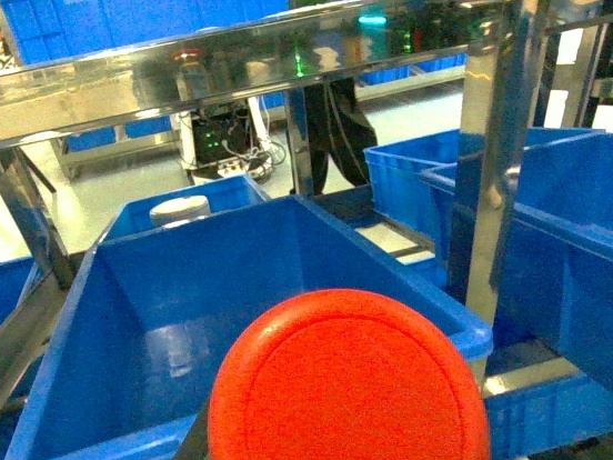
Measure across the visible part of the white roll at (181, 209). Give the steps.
True size ≈ 13.8 cm
Endpoints: (150, 217), (208, 203)
Size in pixels = √((208 - 150)² + (217 - 203)²) = 60 px
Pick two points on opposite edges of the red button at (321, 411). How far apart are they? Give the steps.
True size ≈ 4.0 cm
Endpoints: (209, 411), (484, 411)
Size in pixels = 484 - 209 = 275 px
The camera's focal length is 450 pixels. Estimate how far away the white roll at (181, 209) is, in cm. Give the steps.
Distance from the camera = focal length × true size / size in pixels = 450 × 13.8 / 60 = 103.5 cm
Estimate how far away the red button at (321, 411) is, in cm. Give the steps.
Distance from the camera = focal length × true size / size in pixels = 450 × 4.0 / 275 = 6.5 cm
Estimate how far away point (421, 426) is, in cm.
6.2
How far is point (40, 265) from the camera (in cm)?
109.4
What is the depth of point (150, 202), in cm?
111.9
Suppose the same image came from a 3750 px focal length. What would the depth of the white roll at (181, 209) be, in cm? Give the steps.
Distance from the camera = focal length × true size / size in pixels = 3750 × 13.8 / 60 = 862.5 cm
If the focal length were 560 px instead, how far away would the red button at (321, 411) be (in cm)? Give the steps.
Distance from the camera = focal length × true size / size in pixels = 560 × 4.0 / 275 = 8.1 cm
